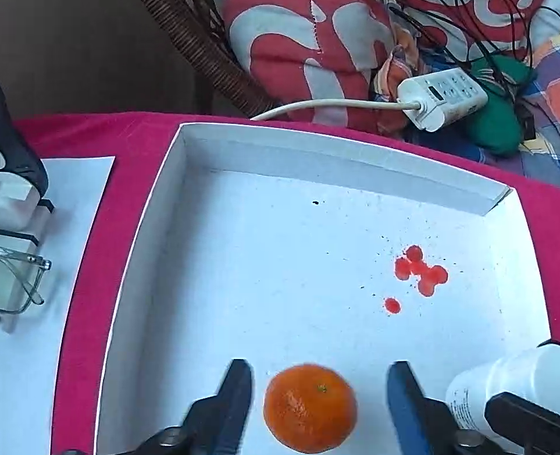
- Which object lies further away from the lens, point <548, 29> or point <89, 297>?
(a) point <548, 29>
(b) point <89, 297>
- a
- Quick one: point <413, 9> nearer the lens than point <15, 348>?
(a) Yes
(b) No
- b
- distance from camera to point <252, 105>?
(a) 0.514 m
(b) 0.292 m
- b
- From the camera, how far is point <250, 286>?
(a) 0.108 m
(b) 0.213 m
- b
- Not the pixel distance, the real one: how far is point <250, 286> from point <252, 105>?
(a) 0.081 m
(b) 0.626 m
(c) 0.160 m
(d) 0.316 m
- c
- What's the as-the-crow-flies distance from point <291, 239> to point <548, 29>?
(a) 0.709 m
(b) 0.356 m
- a
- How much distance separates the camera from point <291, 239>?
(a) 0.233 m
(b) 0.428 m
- a
